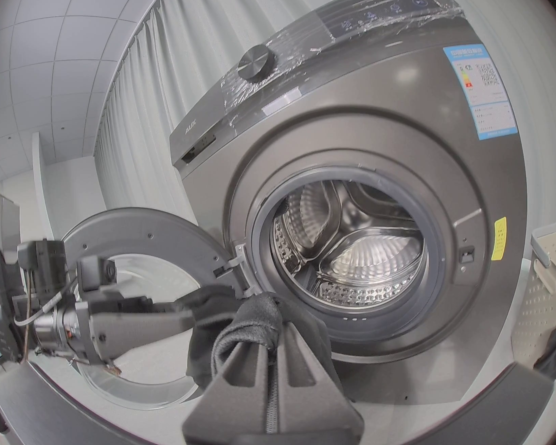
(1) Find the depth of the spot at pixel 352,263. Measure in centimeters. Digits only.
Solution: 55.3
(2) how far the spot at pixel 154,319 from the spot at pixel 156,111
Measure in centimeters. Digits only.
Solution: 163.4
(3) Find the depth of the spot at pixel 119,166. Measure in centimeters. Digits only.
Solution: 172.3
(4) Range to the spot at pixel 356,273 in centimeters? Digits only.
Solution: 54.1
